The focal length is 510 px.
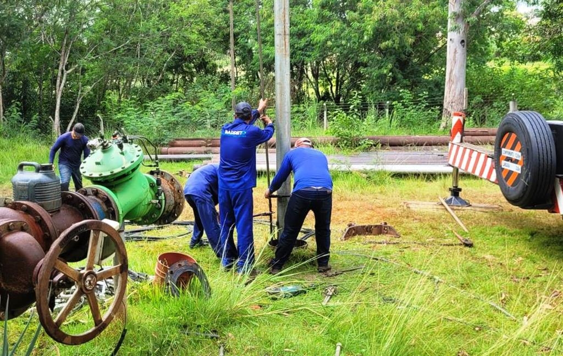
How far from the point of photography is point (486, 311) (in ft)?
13.3

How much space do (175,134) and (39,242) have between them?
1268 cm

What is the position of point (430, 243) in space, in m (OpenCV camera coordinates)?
(1.77, 0.77, 6.02)

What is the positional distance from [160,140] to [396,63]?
8865mm

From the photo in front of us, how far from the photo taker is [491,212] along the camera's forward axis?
24.1ft

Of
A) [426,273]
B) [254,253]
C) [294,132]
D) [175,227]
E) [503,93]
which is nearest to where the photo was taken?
[426,273]

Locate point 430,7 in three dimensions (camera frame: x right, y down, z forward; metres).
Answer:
(4.78, -5.47, 16.33)

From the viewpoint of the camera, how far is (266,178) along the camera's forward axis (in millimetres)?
10094

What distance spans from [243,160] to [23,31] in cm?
1305

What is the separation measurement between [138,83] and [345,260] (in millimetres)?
16264

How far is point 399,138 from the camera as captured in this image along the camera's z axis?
13047 mm

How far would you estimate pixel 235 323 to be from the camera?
375cm

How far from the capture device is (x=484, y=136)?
43.3ft

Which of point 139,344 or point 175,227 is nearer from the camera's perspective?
point 139,344

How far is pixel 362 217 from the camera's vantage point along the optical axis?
23.9ft

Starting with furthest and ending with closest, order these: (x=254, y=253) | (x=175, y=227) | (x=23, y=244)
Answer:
(x=175, y=227)
(x=254, y=253)
(x=23, y=244)

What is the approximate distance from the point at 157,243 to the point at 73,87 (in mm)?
14077

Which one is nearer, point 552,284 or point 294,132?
point 552,284

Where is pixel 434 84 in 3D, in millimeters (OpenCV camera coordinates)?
(5549, -3389, 18484)

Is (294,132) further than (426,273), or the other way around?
(294,132)

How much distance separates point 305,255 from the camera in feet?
18.5

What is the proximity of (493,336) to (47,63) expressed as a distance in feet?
57.7

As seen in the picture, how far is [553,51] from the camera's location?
10.7 meters
